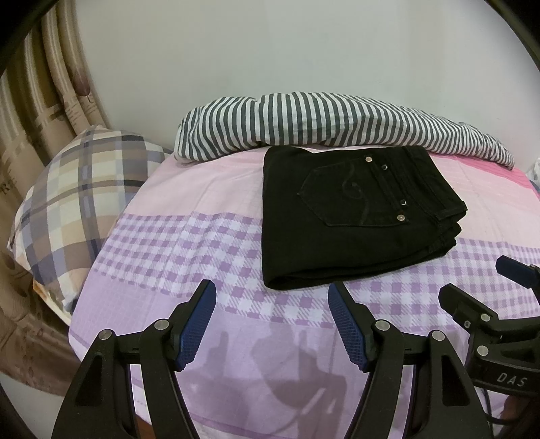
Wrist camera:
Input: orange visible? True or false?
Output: false
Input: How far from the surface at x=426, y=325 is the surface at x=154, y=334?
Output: approximately 244 mm
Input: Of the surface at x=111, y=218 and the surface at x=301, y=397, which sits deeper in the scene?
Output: the surface at x=111, y=218
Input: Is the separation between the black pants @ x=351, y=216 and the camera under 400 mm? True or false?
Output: true
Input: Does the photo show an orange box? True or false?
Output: false
